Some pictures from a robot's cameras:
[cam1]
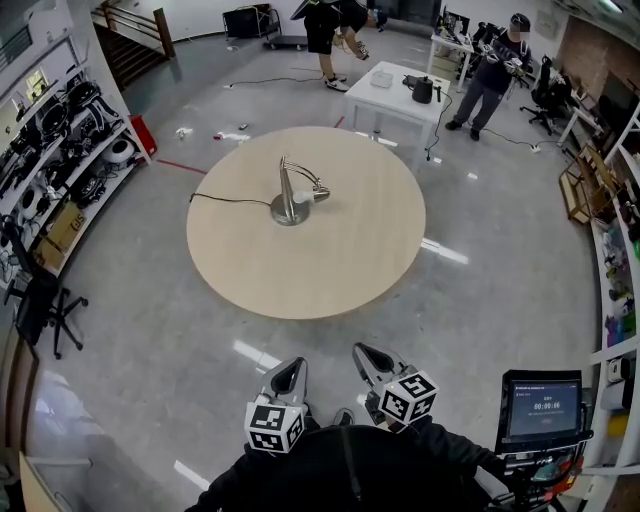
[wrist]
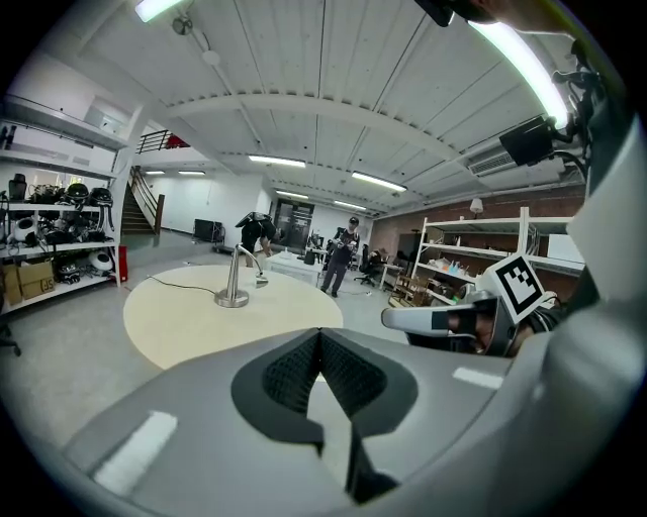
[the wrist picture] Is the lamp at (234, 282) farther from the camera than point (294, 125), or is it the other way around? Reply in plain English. It's point (294, 125).
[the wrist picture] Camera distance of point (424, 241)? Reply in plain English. 10.2 ft or so.
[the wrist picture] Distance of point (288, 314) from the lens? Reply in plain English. That's 2.1 ft.
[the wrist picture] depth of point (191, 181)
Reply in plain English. Looks like 13.4 ft.
